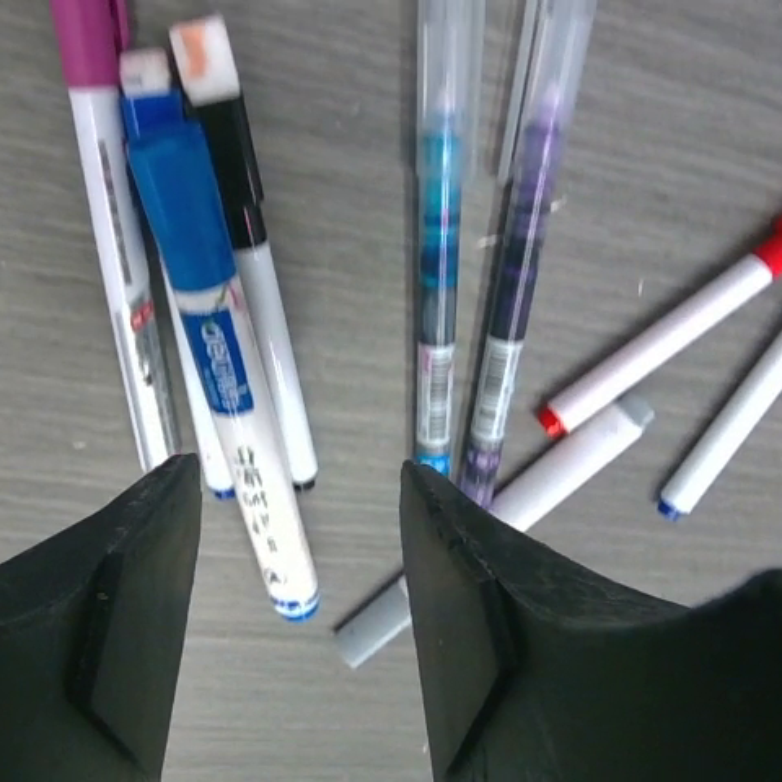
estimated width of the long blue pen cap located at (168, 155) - 1.4 cm
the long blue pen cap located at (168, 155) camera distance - 13.1 cm
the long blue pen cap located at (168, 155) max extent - 3.1 cm
